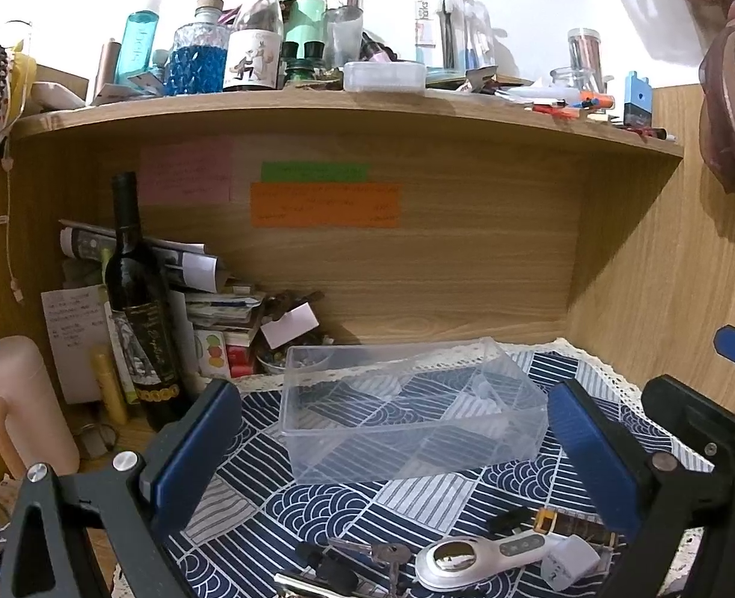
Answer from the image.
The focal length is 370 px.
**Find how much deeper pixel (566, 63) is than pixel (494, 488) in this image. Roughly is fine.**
15 cm

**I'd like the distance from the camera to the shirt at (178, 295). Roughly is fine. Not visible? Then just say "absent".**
absent

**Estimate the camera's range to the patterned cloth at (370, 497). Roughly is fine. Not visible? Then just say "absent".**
30 cm

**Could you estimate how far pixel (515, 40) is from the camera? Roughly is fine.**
44 cm

